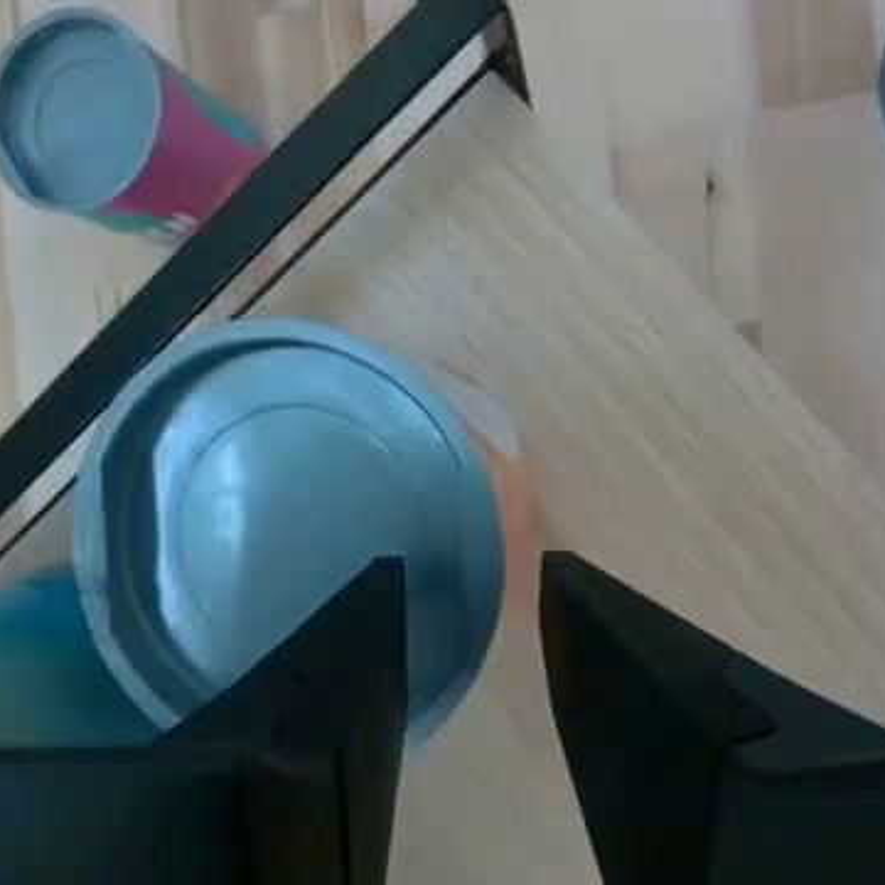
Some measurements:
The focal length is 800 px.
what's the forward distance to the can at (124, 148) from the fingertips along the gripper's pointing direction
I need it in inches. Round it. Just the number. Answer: 7
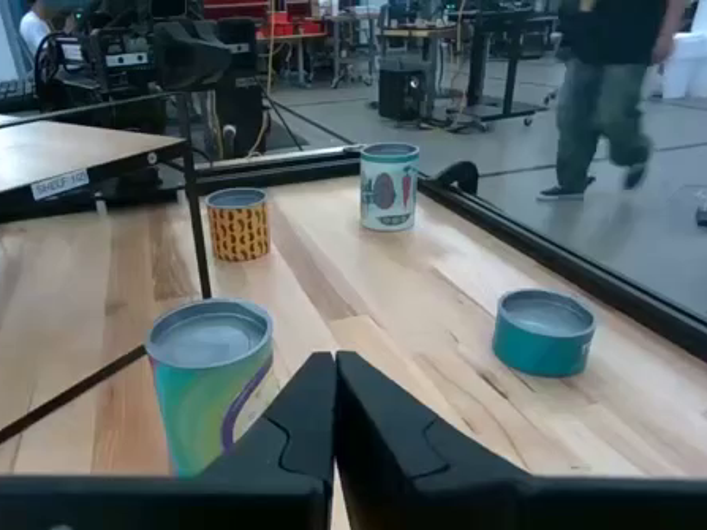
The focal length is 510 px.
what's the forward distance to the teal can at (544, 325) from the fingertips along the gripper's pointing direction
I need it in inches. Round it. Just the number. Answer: 9
